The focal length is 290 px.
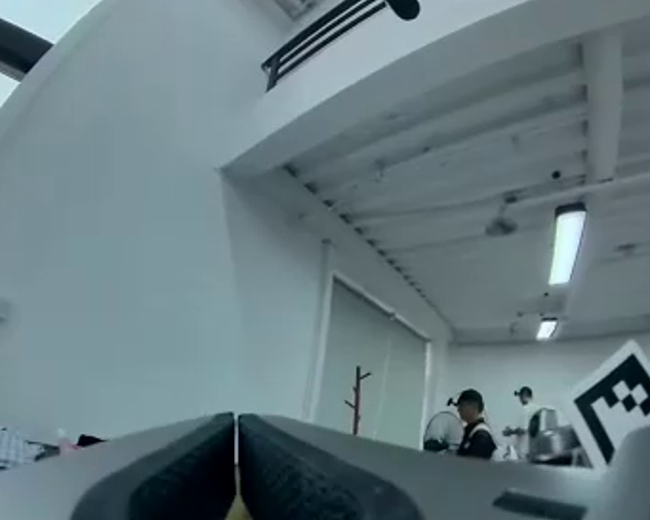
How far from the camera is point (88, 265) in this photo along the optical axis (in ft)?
3.528

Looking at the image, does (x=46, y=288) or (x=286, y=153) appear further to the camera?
(x=286, y=153)

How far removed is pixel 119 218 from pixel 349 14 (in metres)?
2.339

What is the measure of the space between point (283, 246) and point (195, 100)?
131.2cm

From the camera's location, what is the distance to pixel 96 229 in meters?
1.129

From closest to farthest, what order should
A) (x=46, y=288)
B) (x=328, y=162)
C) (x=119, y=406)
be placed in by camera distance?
(x=46, y=288) → (x=119, y=406) → (x=328, y=162)

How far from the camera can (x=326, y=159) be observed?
2.238m

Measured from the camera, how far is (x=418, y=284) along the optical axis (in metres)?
4.342

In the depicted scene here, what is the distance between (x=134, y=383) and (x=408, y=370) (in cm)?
413.9

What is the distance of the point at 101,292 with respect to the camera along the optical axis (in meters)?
1.114

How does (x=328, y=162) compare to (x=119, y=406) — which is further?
(x=328, y=162)

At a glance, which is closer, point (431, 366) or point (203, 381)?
point (203, 381)

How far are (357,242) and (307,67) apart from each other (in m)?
1.960

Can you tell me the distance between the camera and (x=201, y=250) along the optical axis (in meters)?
1.642

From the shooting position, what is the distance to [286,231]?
234.4 cm

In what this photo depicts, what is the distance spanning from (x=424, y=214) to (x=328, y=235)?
92.4cm

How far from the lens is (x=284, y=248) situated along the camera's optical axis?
2289 millimetres

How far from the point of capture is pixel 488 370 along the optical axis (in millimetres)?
5713

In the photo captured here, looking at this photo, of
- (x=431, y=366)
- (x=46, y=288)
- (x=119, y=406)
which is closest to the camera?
(x=46, y=288)

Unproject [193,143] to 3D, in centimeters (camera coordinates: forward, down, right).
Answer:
(171.3, -80.3, -84.5)

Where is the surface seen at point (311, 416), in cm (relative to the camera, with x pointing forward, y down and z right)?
(226.7, 130.8, -5.9)

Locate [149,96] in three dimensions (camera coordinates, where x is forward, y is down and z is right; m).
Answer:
(1.481, -1.101, -1.068)

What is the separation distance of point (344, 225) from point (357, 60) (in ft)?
6.108
